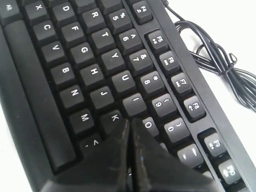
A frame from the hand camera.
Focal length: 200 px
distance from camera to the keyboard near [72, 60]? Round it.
15cm
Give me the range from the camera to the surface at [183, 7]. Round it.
19cm
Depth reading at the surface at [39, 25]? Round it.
15cm
